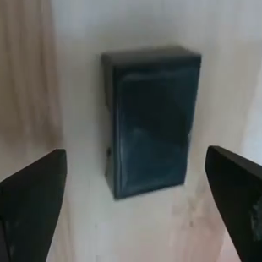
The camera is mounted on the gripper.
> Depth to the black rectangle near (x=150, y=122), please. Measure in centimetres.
The camera is 10.7 cm from the black rectangle near (x=150, y=122).
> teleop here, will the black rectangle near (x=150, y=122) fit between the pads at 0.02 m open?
no
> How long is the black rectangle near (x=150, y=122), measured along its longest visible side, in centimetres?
That's around 6.2 cm.
